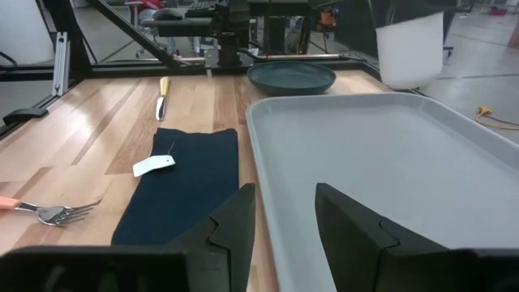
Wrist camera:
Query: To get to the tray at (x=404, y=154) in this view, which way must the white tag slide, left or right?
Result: right
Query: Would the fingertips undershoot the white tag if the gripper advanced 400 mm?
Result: nope
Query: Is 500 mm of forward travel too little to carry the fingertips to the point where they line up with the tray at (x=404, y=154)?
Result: nope
